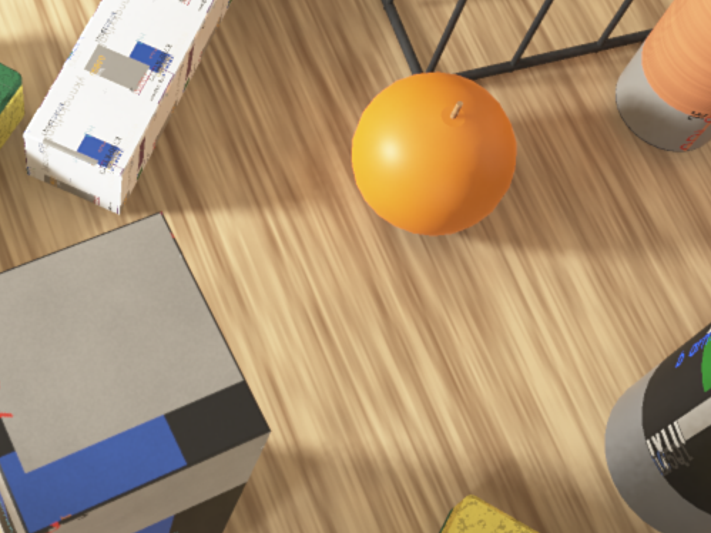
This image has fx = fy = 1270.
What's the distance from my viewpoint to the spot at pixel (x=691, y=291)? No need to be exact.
~593 millimeters
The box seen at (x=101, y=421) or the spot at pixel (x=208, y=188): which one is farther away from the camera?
the spot at pixel (x=208, y=188)
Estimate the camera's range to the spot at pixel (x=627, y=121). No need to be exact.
~616 millimeters
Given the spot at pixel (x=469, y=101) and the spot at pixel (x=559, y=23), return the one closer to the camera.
the spot at pixel (x=469, y=101)
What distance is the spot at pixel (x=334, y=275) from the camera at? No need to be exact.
~561 millimeters
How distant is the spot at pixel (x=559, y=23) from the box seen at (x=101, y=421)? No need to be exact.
~408 millimeters
